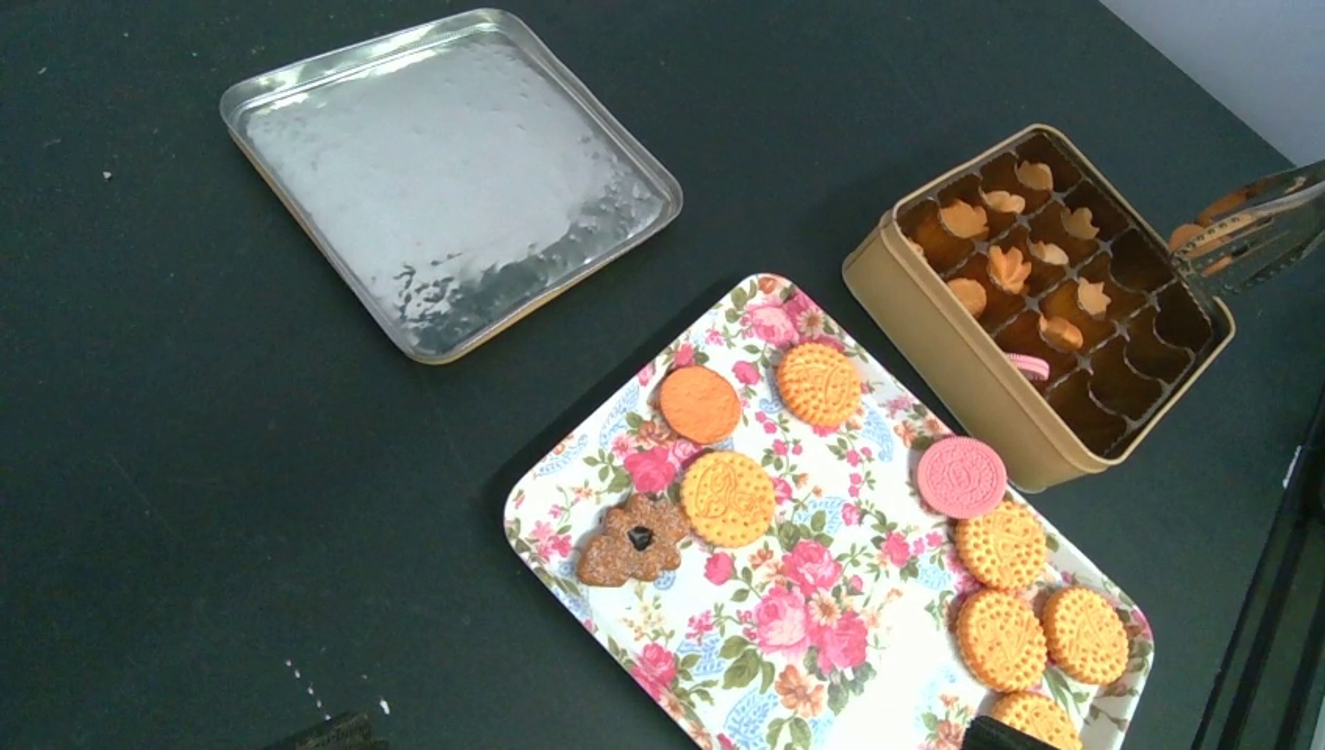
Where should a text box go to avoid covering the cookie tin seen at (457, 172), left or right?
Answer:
right
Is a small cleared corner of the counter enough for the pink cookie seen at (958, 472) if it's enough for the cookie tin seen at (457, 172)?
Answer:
yes
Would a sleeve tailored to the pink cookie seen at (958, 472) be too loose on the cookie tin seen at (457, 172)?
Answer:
no
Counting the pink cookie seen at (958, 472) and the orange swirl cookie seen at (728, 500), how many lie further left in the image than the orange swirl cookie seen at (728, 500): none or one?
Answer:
none
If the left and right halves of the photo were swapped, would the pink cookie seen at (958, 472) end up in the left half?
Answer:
yes
